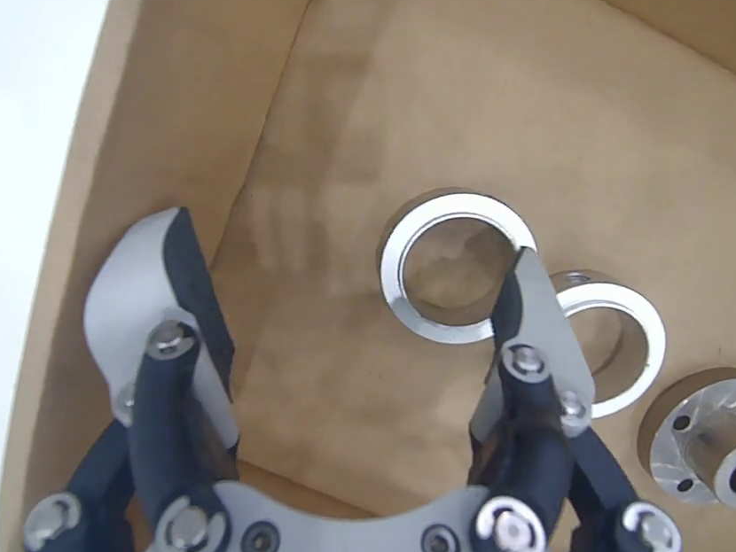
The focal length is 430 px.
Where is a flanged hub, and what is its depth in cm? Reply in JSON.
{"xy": [722, 439], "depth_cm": 13.6}
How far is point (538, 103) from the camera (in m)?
0.129
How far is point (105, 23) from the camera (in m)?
0.070
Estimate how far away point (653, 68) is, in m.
0.125
